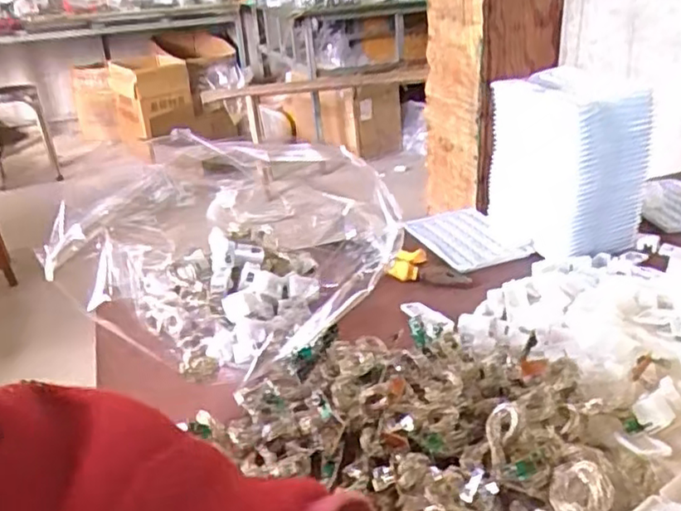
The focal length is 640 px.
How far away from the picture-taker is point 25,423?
242 millimetres

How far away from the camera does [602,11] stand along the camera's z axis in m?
1.171

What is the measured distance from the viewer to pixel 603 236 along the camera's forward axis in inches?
25.09

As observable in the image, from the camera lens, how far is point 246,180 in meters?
0.536

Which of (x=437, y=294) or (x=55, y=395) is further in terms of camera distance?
(x=437, y=294)

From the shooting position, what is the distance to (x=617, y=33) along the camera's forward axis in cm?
116.4

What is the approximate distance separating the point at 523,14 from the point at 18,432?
1229 millimetres

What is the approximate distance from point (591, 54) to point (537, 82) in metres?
0.647

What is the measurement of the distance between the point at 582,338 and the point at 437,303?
0.144m

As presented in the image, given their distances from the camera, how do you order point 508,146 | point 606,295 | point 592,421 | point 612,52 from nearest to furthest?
point 592,421
point 606,295
point 508,146
point 612,52

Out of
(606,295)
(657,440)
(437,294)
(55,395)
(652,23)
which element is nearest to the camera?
(55,395)

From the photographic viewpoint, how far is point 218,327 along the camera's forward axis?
541 millimetres

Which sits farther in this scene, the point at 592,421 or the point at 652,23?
the point at 652,23

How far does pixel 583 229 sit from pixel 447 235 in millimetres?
174

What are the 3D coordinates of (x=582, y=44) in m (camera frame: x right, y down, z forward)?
(0.461, -0.402, 1.227)

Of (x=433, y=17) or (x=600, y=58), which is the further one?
(x=433, y=17)

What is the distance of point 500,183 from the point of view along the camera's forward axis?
0.705m

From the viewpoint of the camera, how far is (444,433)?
1.237 ft

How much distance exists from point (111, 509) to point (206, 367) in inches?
9.91

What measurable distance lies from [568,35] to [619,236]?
750 mm

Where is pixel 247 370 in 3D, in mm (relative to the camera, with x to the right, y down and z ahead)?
(-72, 89, 497)

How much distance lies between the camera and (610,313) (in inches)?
19.57

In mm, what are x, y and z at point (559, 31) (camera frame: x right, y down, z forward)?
(437, -446, 1285)
